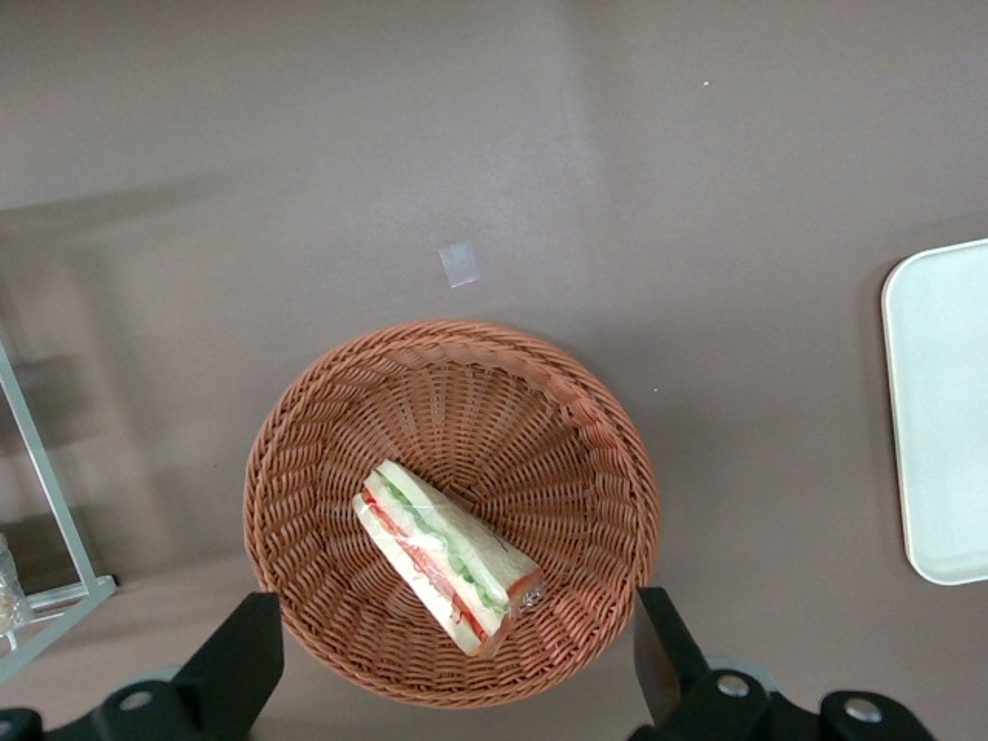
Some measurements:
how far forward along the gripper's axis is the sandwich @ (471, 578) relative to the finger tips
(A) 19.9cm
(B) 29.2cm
(A) 19.9cm
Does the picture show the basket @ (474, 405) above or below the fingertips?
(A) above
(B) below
(A) above
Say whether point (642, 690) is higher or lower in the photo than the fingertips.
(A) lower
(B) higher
(A) lower
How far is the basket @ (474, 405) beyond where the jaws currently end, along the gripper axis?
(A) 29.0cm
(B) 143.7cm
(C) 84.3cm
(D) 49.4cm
(A) 29.0cm
